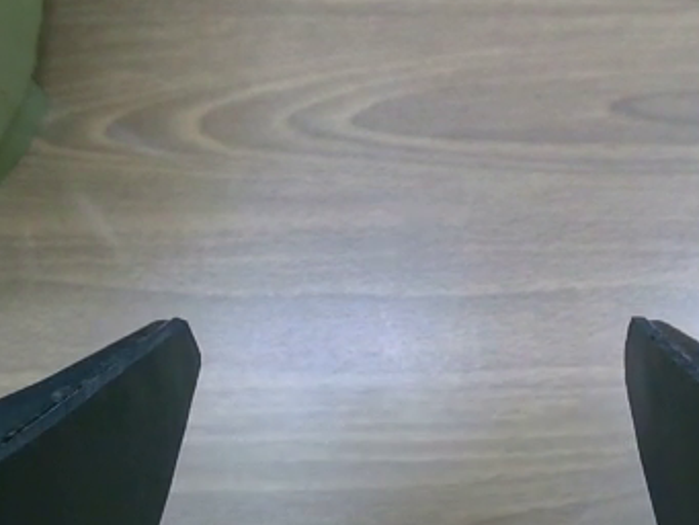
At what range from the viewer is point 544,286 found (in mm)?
274

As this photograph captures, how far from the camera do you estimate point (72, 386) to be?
0.371 ft

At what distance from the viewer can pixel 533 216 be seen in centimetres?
27.9

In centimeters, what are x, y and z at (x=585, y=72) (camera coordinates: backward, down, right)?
(-28.6, -7.0, 8.7)

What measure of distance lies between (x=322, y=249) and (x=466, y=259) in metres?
0.051

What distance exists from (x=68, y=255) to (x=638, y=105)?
0.701 ft

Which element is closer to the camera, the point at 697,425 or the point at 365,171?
the point at 697,425

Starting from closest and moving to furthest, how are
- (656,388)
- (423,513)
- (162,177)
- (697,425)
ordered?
1. (697,425)
2. (656,388)
3. (423,513)
4. (162,177)

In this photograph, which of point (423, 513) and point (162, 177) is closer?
point (423, 513)

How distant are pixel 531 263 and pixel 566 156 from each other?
1.62 inches

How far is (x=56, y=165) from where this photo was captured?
0.309 metres

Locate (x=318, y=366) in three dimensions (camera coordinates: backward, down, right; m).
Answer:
(-0.281, 0.036, -0.010)

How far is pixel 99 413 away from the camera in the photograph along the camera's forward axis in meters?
0.115

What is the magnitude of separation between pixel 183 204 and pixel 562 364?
14.7cm

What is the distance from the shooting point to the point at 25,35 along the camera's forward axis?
280 mm

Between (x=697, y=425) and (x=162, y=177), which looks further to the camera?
(x=162, y=177)

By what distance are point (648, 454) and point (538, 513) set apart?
139 mm

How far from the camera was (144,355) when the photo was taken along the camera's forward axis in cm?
13.1

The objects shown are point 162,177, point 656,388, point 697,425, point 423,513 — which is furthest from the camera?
point 162,177

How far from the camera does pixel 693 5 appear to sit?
285 millimetres

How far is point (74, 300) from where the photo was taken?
298 mm

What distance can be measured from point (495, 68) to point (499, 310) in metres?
0.090

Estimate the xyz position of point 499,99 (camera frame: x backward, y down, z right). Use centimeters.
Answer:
(-28.9, -6.0, 5.5)
